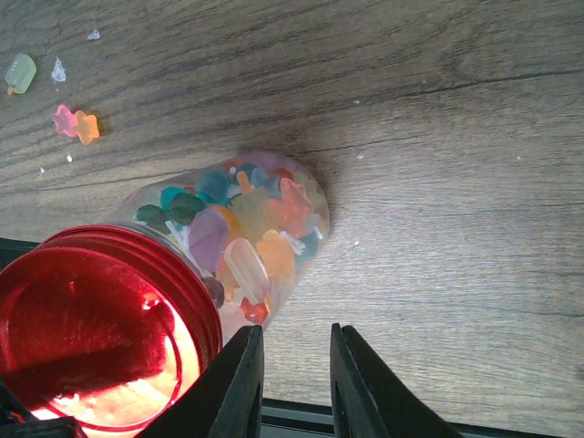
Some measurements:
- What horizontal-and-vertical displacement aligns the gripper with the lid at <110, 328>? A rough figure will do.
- Left 0.05 metres and up 0.01 metres.
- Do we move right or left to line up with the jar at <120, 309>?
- Left.
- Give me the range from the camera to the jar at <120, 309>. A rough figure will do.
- 0.09 metres.
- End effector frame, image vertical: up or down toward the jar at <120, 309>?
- Up.
